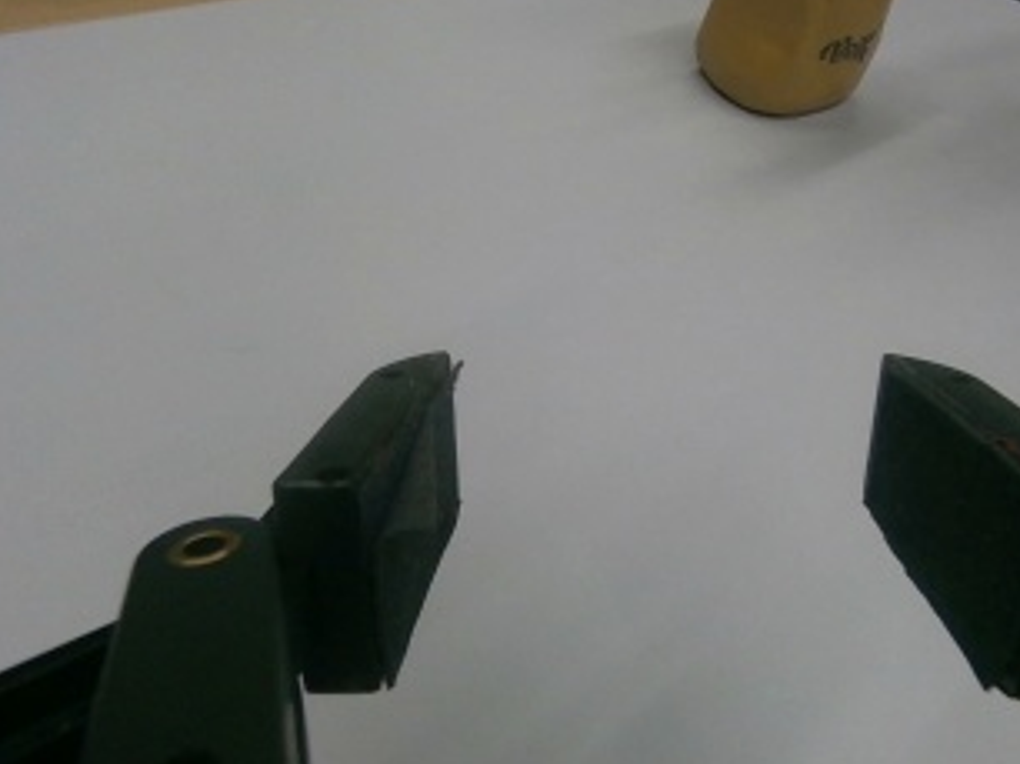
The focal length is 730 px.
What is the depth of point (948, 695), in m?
0.170
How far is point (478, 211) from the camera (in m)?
0.264
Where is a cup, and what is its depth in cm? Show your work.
Pixel: (795, 35)
Endpoints: (698, 43), (878, 43)
Apparent span = 878 - 698 = 180 px
Physical span: about 8.2 cm
Depth = focal length * physical span / apparent span = 730 * 8.2 / 180 = 33.3 cm
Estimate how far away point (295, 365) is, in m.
0.206
